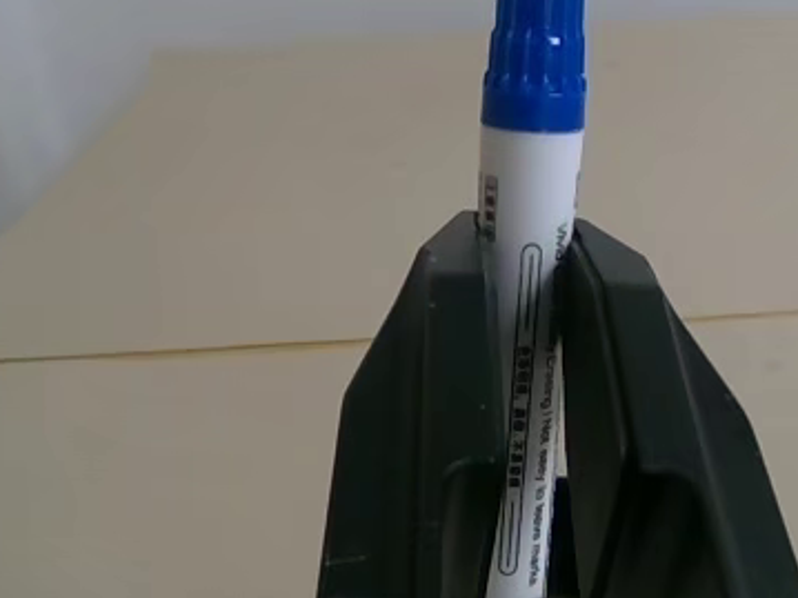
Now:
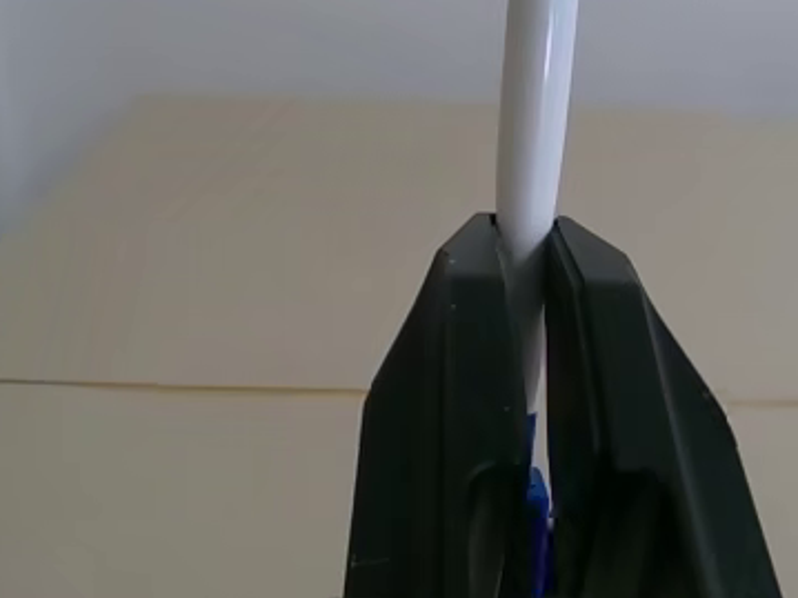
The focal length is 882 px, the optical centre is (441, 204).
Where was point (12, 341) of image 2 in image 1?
[26, 318]
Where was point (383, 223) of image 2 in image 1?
[411, 161]
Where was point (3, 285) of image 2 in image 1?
[18, 263]
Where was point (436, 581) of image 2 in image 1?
on the gripper
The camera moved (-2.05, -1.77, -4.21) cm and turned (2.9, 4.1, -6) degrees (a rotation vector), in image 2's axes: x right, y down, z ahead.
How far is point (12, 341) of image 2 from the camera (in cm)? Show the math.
Match in image 1: (26, 318)
Lens distortion: small
Without the rotation = (26, 318) rotated by (-2.9, -4.1, 6) degrees = (-70, 319)
Shift in x = -70 - 12 = -82 px
Pixels from centre = -70 - 441 = -511 px
Depth = (focal length · move right - pixels from centre · move ahead) / shift = (882 · (-2.05) - (-511) · (-4.21)) / (-82) = (-1808.1 - 2151.31) / (-82) = -3959.41 / (-82) = 48.3 cm
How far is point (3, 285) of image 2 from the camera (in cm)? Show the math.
Match in image 1: (18, 263)
Lens distortion: small
Without the rotation = (18, 263) rotated by (-2.9, -4.1, 6) degrees = (-71, 261)
Shift in x = -71 - 3 = -74 px
Pixels from centre = -71 - 441 = -512 px
Depth = (focal length · move right - pixels from centre · move ahead) / shift = (882 · (-2.05) - (-512) · (-4.21)) / (-74) = (-1808.1 - 2155.52) / (-74) = -3963.62 / (-74) = 53.6 cm
